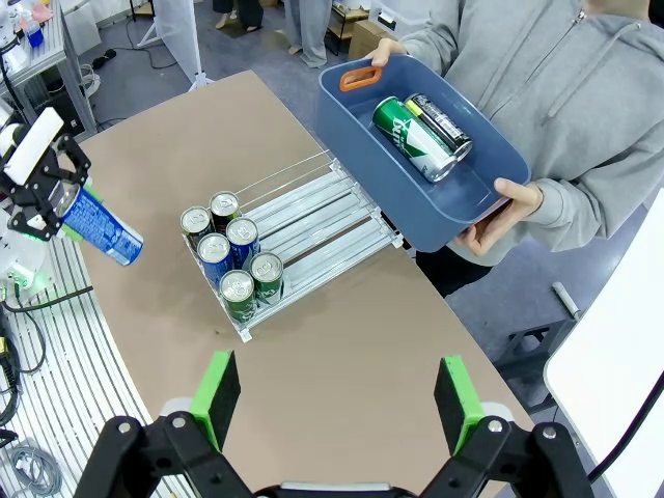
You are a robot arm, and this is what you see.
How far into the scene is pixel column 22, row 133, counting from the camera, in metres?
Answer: 0.258 metres
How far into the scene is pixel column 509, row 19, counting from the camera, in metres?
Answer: 0.455 metres
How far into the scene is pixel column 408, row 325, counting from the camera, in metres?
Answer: 0.700 metres
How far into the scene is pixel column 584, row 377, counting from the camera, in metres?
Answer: 0.708 metres
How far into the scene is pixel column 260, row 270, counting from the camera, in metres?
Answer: 0.561 metres
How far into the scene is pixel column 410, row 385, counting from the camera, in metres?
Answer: 0.652 metres
